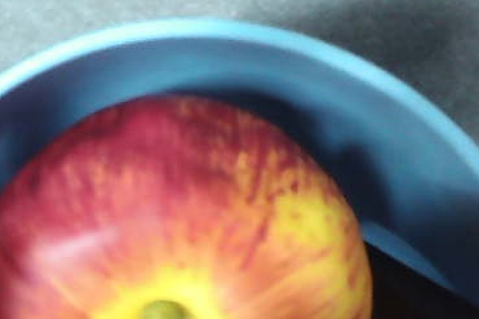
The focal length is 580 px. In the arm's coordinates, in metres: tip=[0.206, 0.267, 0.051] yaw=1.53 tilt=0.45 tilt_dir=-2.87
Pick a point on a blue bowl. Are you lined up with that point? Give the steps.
Blue bowl: at (132, 60)
Spot straight below the gripper: (171, 260)
Error right in the image ≈ -0.006 m
Error up in the image ≈ 0.039 m
Image right, in the arm's axes = (cos(yaw), sin(yaw)) = (cos(1.53), sin(1.53)) = (0.041, 0.999)
Image up, in the arm's axes = (-sin(yaw), cos(yaw)) = (-0.999, 0.041)
Move = error right × image right + error up × image up = -0.006 × (0.041, 0.999) + 0.039 × (-0.999, 0.041) = (-0.039, -0.004) m
Target = tip + move = (0.206, 0.267) + (-0.039, -0.004) = (0.167, 0.263) m
Distance to move = √((-0.039)² + (-0.004)²) = 0.039 m
Lined up (within 0.02 m)? 0.039 ≥ 0.02, so no
